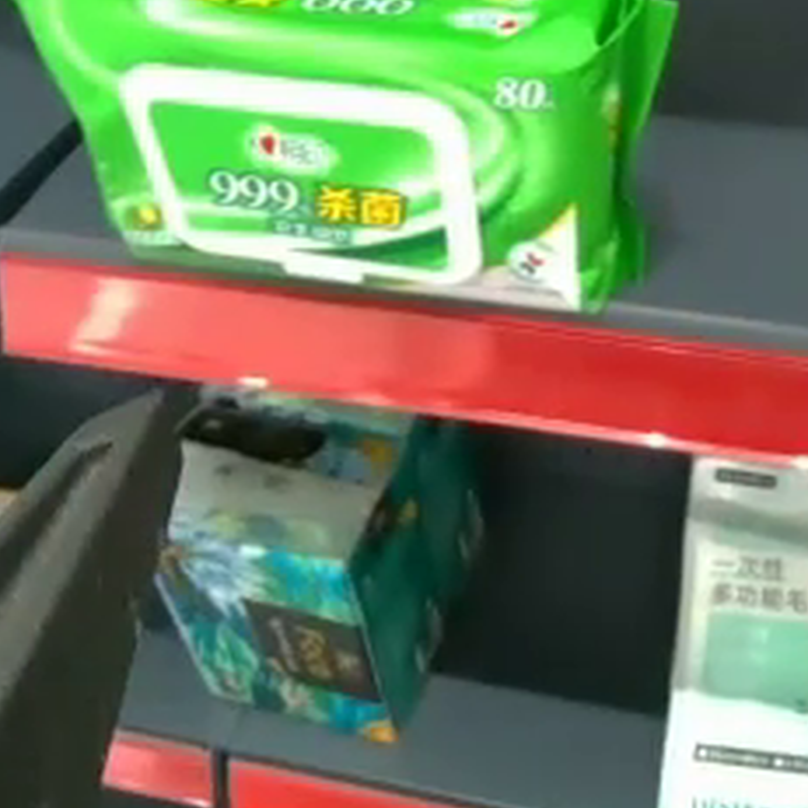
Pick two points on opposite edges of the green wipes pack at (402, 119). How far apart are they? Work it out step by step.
Real span ≈ 17.5 cm
Opposite edges: (72, 103), (641, 132)
Apparent span = √((641 - 72)² + (132 - 103)²) = 570 px
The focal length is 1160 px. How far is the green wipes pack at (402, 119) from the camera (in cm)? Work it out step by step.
Distance from the camera = focal length × real span / apparent span = 1160 × 17.5 / 570 = 35.6 cm
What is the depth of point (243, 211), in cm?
36.8
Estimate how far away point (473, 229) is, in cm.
35.6
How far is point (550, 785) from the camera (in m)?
0.666
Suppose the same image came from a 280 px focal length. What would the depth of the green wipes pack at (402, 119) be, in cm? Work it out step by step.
Distance from the camera = focal length × real span / apparent span = 280 × 17.5 / 570 = 8.6 cm
